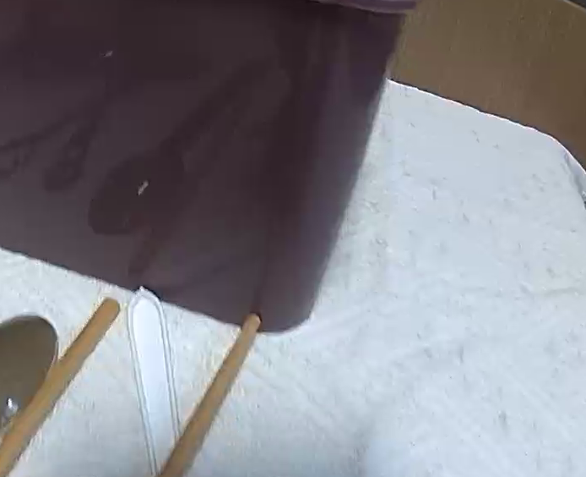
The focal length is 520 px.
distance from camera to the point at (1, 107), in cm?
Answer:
around 12.2 centimetres
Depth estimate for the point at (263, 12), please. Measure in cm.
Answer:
around 9.3 centimetres
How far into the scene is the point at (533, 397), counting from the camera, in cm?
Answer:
around 15.7 centimetres
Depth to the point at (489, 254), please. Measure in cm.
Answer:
around 20.6 centimetres
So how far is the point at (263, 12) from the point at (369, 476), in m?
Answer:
around 0.113 metres
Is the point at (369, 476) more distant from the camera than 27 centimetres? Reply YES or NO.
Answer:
NO
